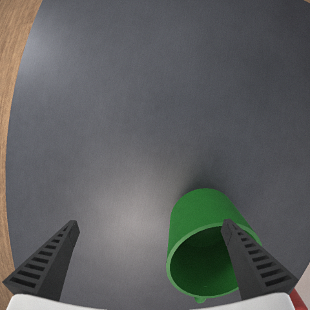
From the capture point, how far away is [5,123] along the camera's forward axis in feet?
3.907

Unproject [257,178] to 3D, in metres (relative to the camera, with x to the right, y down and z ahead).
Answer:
(0.124, 0.028, 0.209)

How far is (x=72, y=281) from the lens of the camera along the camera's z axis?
10.08 inches

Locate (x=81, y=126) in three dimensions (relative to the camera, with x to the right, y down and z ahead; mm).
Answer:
(-90, -35, 224)

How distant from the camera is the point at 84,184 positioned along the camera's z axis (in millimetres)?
232

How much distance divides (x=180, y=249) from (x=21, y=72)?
32.7 centimetres

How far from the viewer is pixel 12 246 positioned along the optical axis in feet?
0.869

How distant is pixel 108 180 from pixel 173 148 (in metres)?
0.086

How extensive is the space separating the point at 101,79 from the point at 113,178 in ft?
0.398

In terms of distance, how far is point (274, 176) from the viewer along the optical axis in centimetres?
20.7

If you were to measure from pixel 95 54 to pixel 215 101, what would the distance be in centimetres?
15.7

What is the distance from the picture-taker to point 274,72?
193 mm

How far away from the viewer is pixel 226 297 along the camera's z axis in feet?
0.758

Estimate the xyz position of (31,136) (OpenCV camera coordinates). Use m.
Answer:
(-0.174, -0.027, 0.234)

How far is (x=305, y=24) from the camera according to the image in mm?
176

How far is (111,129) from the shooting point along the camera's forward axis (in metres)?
0.221

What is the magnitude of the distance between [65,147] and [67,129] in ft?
0.074
